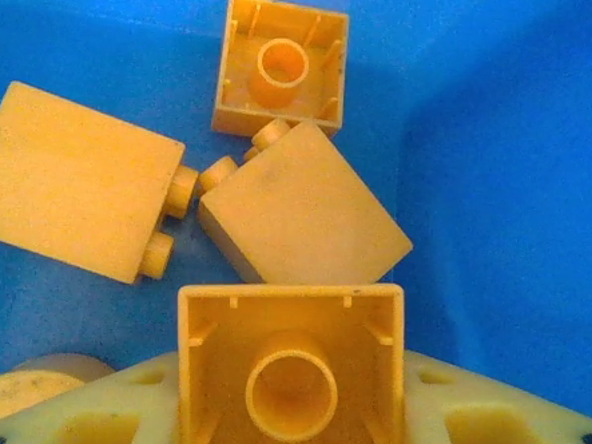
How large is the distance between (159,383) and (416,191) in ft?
0.313

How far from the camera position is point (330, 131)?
14.3 cm

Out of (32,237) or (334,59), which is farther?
(334,59)

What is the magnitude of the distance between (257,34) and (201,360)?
0.103m

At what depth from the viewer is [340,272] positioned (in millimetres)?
122

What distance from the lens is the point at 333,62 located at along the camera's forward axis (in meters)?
0.146

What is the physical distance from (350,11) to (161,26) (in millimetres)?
55

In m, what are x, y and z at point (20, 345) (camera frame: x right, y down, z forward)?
(-0.069, 0.031, 0.131)

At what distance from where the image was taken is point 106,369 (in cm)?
12.4

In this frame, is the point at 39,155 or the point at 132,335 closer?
the point at 39,155

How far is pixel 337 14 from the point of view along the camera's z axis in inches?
5.63

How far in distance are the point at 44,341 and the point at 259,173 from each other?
0.229 feet

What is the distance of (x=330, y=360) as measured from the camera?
8.4cm

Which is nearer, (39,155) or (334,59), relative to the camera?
(39,155)

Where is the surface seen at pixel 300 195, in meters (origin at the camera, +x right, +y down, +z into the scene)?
(0.001, -0.006, 0.123)

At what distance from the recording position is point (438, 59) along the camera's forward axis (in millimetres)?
149

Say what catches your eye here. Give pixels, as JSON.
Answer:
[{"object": "blue floor", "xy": [541, 64]}, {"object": "orange-yellow lego", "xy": [290, 365]}]

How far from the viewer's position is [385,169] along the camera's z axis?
6.22 inches
